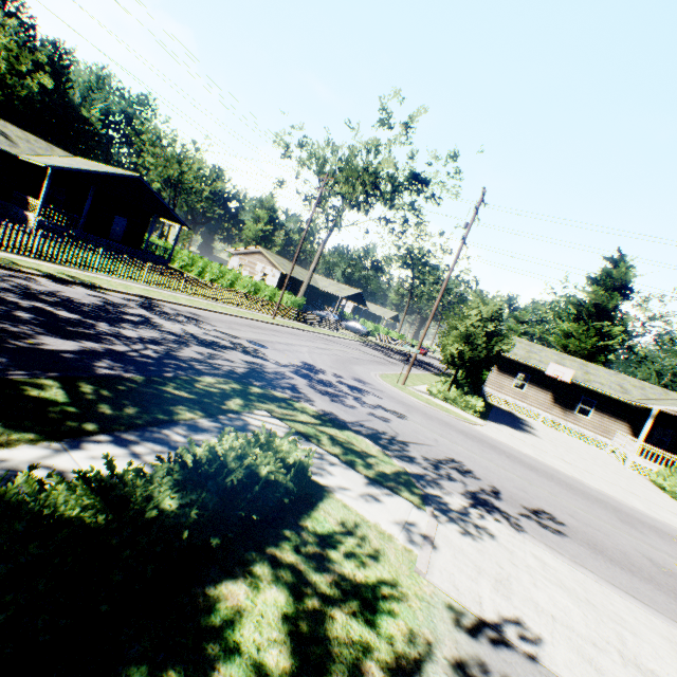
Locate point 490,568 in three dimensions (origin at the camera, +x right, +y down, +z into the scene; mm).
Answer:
(2465, 3736, 5496)

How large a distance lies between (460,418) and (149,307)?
15396 millimetres

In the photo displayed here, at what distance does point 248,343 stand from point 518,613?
12.8 meters

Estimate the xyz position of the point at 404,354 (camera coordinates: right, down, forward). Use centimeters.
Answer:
(927, 230, 4747)

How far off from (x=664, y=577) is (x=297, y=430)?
30.5ft

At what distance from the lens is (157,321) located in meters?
12.8

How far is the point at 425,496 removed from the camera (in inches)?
275

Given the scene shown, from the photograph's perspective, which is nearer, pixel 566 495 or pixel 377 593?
pixel 377 593

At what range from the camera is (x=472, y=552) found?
5734 mm

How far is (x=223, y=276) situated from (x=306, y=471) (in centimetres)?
3548

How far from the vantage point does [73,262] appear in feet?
53.4

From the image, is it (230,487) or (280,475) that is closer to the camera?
(230,487)

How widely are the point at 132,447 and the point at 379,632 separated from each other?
3.96 m

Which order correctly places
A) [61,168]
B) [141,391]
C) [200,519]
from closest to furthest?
[200,519] → [141,391] → [61,168]

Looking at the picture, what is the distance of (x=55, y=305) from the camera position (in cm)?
1000

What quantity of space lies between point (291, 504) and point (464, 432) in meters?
11.4

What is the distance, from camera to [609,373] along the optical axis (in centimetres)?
3027

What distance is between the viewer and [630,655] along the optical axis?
477cm

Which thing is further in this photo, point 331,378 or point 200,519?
point 331,378

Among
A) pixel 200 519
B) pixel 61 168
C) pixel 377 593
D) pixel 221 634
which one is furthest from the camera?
pixel 61 168

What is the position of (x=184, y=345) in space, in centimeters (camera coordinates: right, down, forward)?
(-503, 22, 1107)

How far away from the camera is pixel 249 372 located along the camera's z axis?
10.9m

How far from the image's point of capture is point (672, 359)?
218 feet
